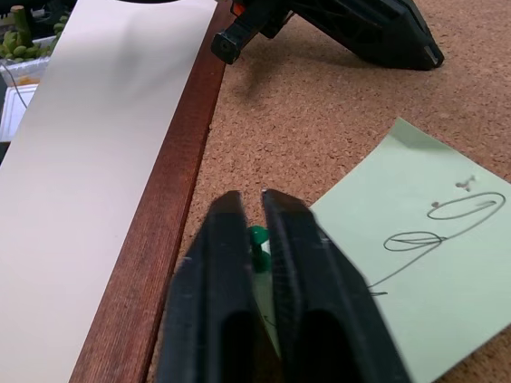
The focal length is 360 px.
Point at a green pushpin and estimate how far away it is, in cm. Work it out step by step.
Pixel: (258, 233)
Opposite edges: (258, 226), (263, 272)
Span in pixels = √((263 − 258)² + (272 − 226)²) = 46 px
True span ≈ 1.2 cm
Distance = focal length × true span / span in pixels = 360 × 1.2 / 46 = 9.4 cm
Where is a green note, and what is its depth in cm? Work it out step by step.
Pixel: (419, 216)
Opposite edges: (379, 145), (492, 335)
Span in pixels = √((492 − 379)² + (335 − 145)²) = 221 px
True span ≈ 6.7 cm
Distance = focal length × true span / span in pixels = 360 × 6.7 / 221 = 10.9 cm
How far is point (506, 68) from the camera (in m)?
0.157
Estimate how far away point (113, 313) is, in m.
0.094
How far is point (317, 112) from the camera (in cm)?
15.0
